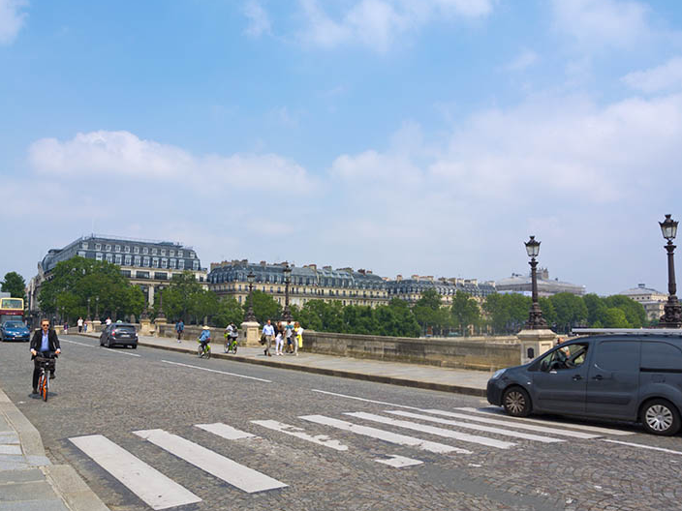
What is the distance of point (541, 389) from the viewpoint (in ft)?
37.0

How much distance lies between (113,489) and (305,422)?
4.36 m

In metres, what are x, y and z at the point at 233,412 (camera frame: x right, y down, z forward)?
(-1.92, 2.83, 11.31)

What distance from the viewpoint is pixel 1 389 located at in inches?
582

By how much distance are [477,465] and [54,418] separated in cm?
731

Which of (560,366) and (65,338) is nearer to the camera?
(560,366)

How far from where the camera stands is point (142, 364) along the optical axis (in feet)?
77.3

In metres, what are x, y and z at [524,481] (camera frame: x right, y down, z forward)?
(1.88, 2.33, 6.55)

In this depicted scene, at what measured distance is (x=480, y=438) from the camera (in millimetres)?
9050

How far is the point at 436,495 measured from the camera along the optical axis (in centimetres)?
598

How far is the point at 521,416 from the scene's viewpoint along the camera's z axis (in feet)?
37.8

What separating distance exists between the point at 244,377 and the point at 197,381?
74.1 inches

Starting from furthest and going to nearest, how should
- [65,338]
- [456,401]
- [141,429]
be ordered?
[65,338] → [456,401] → [141,429]

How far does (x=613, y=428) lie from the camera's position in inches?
410

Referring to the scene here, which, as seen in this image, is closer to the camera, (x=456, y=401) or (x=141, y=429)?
(x=141, y=429)

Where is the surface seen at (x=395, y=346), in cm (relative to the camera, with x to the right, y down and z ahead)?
(213, 358, 2478)

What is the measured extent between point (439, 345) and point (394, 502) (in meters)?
17.0

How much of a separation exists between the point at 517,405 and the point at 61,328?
71348 mm

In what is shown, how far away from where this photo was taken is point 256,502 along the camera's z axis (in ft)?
18.8

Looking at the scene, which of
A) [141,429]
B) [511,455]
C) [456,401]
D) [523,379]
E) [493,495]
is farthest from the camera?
[456,401]

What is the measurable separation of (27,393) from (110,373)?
16.9 feet

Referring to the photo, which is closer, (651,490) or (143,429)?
(651,490)

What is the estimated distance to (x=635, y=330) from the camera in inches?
428
